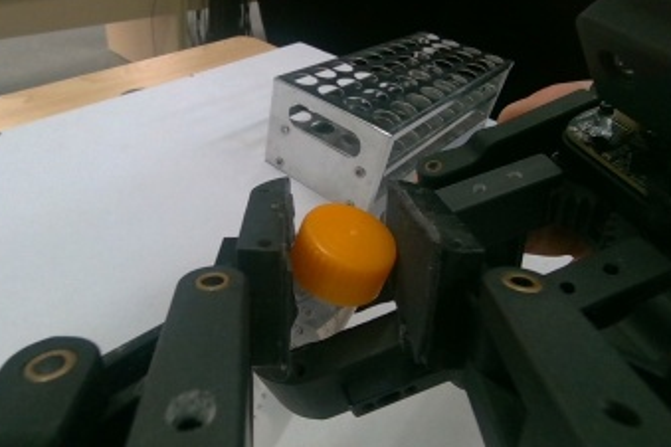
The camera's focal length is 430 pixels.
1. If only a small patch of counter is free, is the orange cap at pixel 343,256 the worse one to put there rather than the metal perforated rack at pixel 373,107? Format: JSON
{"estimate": "no"}
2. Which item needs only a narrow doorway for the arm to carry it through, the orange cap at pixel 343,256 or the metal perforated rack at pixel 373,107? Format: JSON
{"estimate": "the orange cap"}
